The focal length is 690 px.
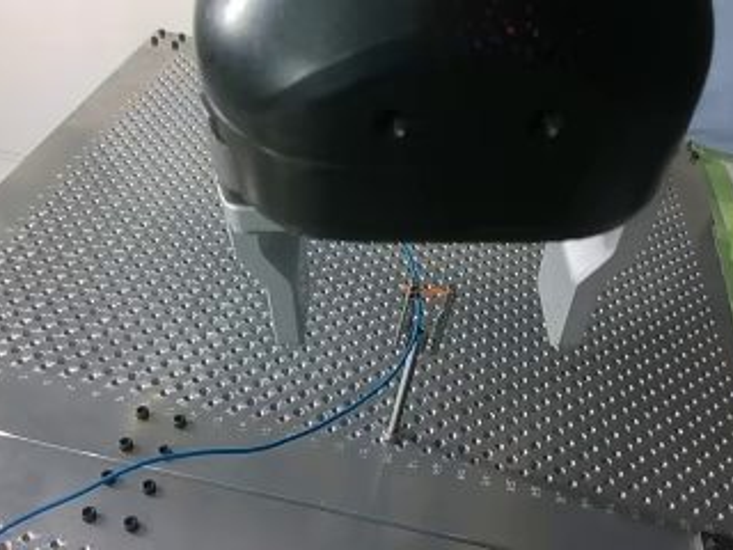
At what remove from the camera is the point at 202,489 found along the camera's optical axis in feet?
1.671

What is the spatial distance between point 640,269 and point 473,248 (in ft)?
0.631

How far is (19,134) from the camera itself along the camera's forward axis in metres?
1.843

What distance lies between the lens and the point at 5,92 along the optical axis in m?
1.765

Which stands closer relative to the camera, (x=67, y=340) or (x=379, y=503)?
(x=379, y=503)

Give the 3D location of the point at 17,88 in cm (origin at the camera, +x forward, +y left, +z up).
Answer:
(174.9, 86.1, 46.0)

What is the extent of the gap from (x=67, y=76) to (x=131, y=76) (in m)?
0.880

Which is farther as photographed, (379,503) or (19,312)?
(19,312)

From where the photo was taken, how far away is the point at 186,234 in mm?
724

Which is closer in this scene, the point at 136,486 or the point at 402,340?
the point at 136,486

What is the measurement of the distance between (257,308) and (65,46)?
4.229 ft

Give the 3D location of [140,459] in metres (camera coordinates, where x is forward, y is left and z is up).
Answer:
(0.521, 0.169, -0.138)

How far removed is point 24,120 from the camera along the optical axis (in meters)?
1.810

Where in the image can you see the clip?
[427,294]

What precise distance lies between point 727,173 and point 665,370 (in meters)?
0.452

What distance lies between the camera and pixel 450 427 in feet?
1.910

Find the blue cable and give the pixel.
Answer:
[225,448]

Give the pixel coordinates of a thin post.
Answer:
(406, 379)

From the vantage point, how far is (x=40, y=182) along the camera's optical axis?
75.2 cm

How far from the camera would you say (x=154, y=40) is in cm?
104.4
